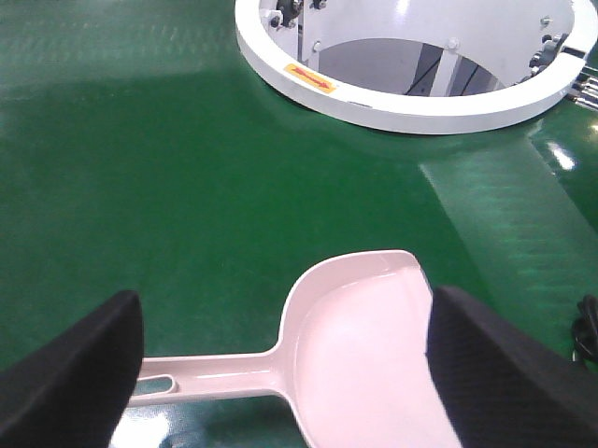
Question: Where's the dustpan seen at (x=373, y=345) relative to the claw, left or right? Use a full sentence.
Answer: The dustpan seen at (x=373, y=345) is positioned to the gripper's right.

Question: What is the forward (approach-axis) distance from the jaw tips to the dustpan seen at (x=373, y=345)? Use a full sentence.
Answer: Ignoring sideways offset, the dustpan seen at (x=373, y=345) is ahead of the fingertips along the gripper's axis by 24.0 centimetres.

